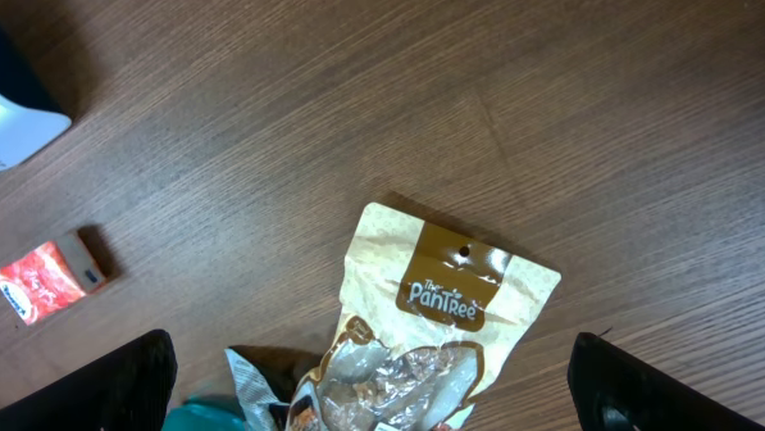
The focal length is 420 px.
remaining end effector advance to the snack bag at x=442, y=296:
168mm.
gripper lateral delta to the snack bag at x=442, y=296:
49mm to the right.
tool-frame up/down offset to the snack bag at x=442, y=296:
114mm down.
